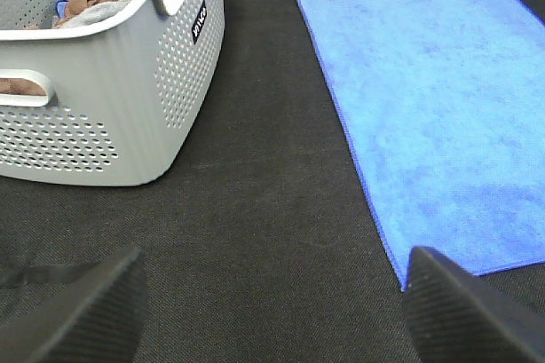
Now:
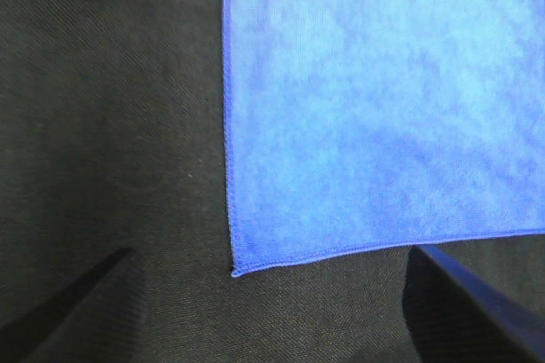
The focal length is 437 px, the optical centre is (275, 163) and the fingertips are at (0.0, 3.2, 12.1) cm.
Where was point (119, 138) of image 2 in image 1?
[307, 219]
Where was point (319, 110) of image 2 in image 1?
[432, 184]
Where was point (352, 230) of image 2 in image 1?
[491, 256]
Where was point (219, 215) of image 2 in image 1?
[380, 255]
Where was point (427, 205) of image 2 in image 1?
out of view
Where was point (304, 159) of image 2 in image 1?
[431, 214]
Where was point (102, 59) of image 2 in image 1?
[289, 183]
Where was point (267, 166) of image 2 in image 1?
[405, 222]
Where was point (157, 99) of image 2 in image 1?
[324, 197]
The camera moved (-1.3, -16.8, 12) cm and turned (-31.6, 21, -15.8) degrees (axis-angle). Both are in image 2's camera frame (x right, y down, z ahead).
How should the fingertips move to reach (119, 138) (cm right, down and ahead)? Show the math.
In image 1: (307, 219)
Lens distortion: small
With the camera's turn undone = (307, 219) rotated by (31.6, -21, 15.8) degrees = (155, -55)
Disparity in y = -55 - 138 = -193 px
Pixels from centre = -55 - 163 = -218 px
Depth = (focal length * move down - pixels from centre * move ahead) / disparity = (437 * (-16.8) - (-218) * 12) / (-193) = (-7341.6 - (-2616)) / (-193) = -4725.6 / (-193) = 24.5 cm
Right of the camera = (x - centre x) * depth / focal length = (119 - 275) * 24.5 / 437 = -8.7 cm
Down from the camera = (y - centre y) * depth / focal length = (138 - 163) * 24.5 / 437 = -1.4 cm
From the fingertips = (right, down, depth) - fingertips = (-8.7, -1.4, 24.5) - (0.0, 3.2, 12.1) = (-8.7, -4.6, 12.4) cm
Is that point where the fingertips would close? no
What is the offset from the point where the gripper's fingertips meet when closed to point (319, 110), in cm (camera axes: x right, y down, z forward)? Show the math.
In image 1: (432, 184)
Lens distortion: small
With the camera's turn undone = (432, 184) rotated by (31.6, -21, 15.8) degrees = (295, -46)
Disparity in y = -46 - 110 = -156 px
Pixels from centre = -46 - 163 = -209 px
Depth = (focal length * move down - pixels from centre * move ahead) / disparity = (437 * (-16.8) - (-209) * 12) / (-156) = (-7341.6 - (-2508)) / (-156) = -4833.6 / (-156) = 31.0 cm
Right of the camera = (x - centre x) * depth / focal length = (319 - 275) * 31.0 / 437 = 3.1 cm
Down from the camera = (y - centre y) * depth / focal length = (110 - 163) * 31.0 / 437 = -3.8 cm
From the fingertips = (right, down, depth) - fingertips = (3.1, -3.8, 31.0) - (0.0, 3.2, 12.1) = (3.1, -7.0, 18.9) cm
Is that point where the fingertips would close? no
